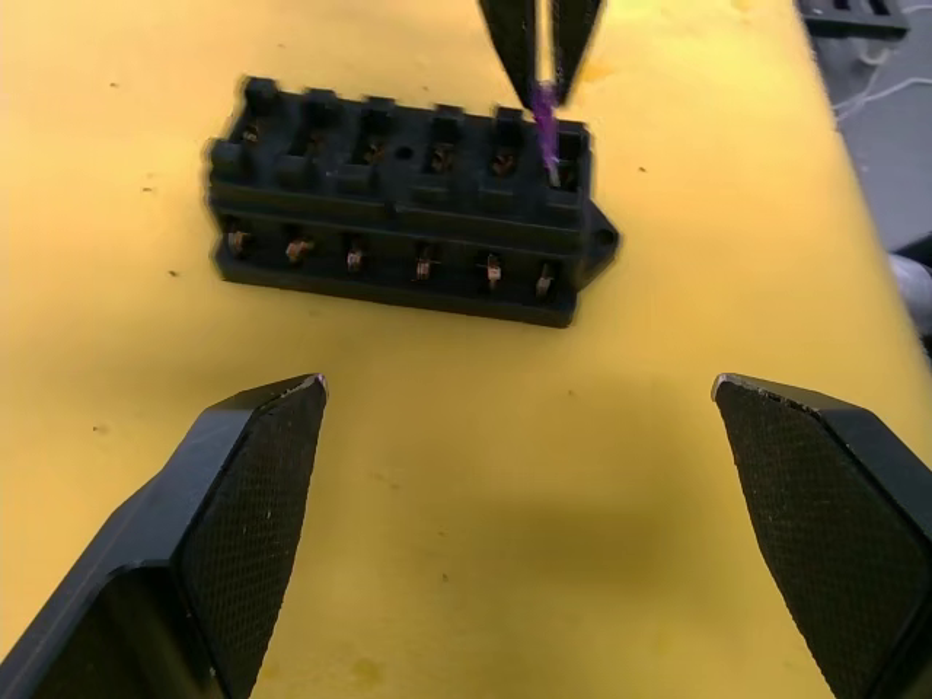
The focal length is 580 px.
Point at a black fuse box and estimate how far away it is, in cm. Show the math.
Position in the image: (373, 200)
Edges: (210, 172), (615, 229)
Size in pixels = √((615 - 210)² + (229 - 172)²) = 409 px
Real size ≈ 9.5 cm
Depth = focal length × real size / size in pixels = 580 × 9.5 / 409 = 13.5 cm
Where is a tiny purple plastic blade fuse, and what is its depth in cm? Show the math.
Position in the image: (542, 98)
Edges: (542, 83), (547, 169)
Size in pixels = √((547 - 542)² + (169 - 83)²) = 86 px
Real size ≈ 1.8 cm
Depth = focal length × real size / size in pixels = 580 × 1.8 / 86 = 12.1 cm
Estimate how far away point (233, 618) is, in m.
0.066
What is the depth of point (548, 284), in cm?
13.1
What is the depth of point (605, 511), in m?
0.105
